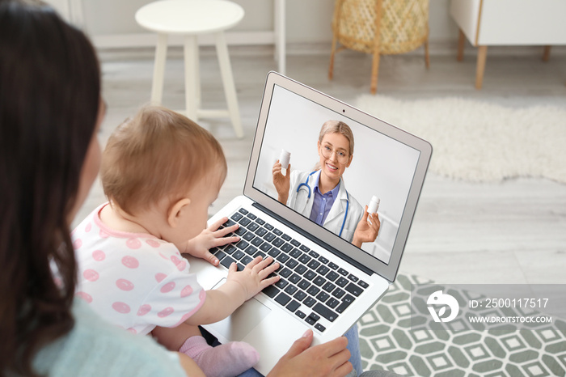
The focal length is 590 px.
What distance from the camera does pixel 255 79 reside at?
3014 mm

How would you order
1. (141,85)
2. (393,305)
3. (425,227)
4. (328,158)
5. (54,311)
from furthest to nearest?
(141,85)
(425,227)
(393,305)
(328,158)
(54,311)

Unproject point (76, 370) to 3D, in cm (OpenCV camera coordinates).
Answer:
(-18, 16, 51)

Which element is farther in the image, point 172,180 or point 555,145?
point 555,145

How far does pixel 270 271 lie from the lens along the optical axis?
104 cm

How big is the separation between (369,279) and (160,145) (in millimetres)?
427

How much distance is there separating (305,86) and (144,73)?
2203mm

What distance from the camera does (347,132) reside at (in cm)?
103

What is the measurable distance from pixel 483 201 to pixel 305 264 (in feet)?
4.37

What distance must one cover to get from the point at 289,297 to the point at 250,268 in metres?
0.08

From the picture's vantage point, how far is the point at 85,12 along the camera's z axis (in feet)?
10.4

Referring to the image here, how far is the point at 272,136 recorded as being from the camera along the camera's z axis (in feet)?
3.67

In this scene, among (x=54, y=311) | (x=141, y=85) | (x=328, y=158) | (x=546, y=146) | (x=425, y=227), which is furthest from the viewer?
(x=141, y=85)

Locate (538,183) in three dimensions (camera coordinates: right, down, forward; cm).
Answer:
(98, -2, 228)

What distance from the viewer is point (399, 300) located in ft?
5.73

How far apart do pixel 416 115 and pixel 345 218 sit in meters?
1.71

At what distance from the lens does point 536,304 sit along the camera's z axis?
173cm

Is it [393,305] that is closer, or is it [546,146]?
[393,305]

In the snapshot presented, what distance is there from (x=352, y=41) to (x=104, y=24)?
136 centimetres

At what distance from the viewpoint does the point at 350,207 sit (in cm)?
105

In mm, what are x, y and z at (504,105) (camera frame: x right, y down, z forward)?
(1031, -385, 2760)

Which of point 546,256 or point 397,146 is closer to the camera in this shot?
point 397,146

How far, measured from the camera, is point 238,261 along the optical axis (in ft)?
3.51
